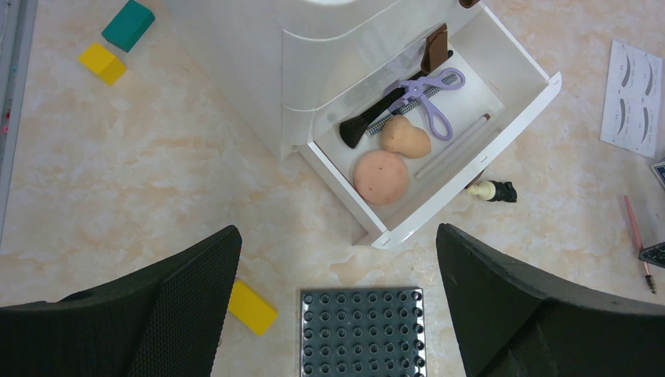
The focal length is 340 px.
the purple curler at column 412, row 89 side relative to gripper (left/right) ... Right.
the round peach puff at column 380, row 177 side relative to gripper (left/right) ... Right.
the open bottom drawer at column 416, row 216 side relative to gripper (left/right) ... Right.
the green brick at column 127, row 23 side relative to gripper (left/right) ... Left.
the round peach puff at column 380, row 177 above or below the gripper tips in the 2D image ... Above.
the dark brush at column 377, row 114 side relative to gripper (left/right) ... Right.
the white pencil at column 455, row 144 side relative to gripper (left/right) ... Right.
